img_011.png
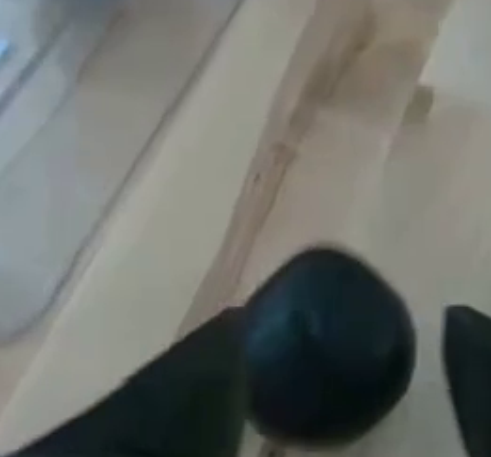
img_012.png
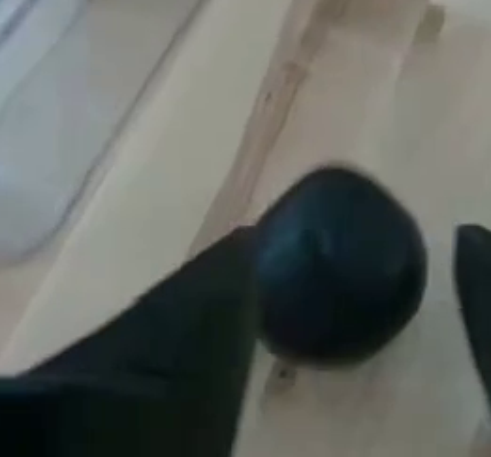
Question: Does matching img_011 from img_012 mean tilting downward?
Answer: no

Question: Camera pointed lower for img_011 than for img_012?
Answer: no

